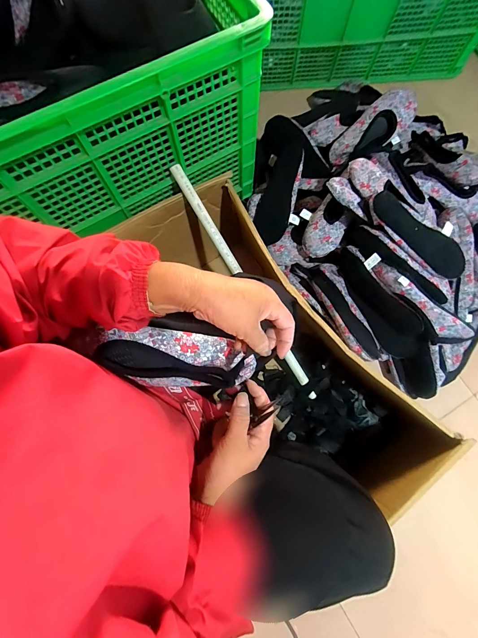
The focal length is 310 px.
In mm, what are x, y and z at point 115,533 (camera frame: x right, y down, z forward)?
(-83, 144, 205)

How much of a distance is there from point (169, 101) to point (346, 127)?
529 millimetres

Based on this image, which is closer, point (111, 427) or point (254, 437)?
point (111, 427)

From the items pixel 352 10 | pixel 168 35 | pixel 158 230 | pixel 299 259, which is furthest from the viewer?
pixel 352 10

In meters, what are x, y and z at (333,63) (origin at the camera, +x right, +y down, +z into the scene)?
(0.328, -0.883, 1.057)

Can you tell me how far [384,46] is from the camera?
102.4 centimetres

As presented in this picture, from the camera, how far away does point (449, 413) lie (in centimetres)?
84.1

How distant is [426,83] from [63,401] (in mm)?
1593

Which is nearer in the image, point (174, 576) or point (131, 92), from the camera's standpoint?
point (174, 576)

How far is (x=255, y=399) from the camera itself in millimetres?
386

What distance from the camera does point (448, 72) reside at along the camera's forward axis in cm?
113.8

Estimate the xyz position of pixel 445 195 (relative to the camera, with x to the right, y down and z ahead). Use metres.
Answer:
(0.544, -0.323, 0.802)

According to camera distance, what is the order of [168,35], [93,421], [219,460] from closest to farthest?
[93,421] → [219,460] → [168,35]

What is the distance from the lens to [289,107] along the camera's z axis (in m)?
1.173

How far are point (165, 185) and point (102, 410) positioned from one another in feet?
1.881

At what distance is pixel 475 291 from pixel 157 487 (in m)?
0.863

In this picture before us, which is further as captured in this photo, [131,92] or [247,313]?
[131,92]

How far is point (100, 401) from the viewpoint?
0.271m

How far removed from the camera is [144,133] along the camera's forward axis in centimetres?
55.8

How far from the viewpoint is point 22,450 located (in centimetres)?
19.6

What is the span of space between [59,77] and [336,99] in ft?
2.839

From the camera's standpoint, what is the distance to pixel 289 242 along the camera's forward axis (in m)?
0.822

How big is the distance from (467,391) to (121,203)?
1.024 m
